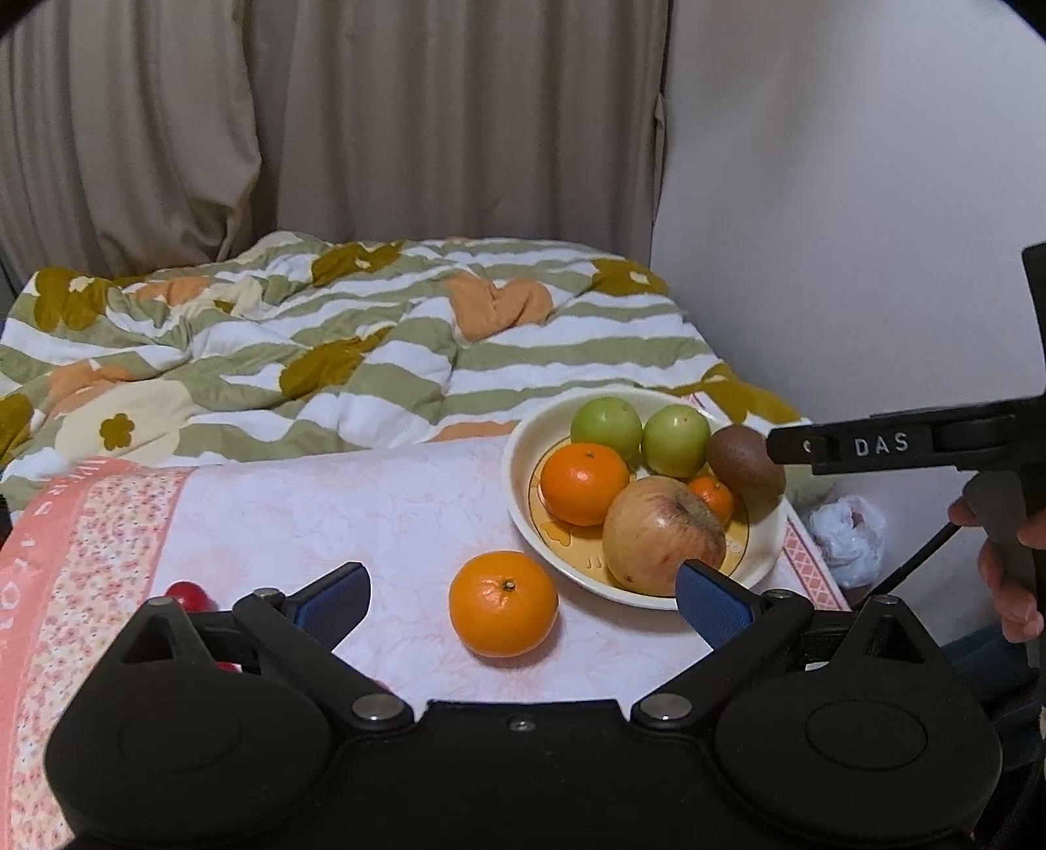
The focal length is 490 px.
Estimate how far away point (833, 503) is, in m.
0.734
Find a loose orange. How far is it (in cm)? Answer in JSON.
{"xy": [503, 603], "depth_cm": 23.8}
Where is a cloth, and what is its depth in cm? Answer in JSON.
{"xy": [326, 510], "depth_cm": 32.3}
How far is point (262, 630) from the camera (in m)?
0.080
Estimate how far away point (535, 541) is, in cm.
27.8
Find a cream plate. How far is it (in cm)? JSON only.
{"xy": [523, 458], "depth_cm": 34.4}
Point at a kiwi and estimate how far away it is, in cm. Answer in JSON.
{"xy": [746, 461], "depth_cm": 30.6}
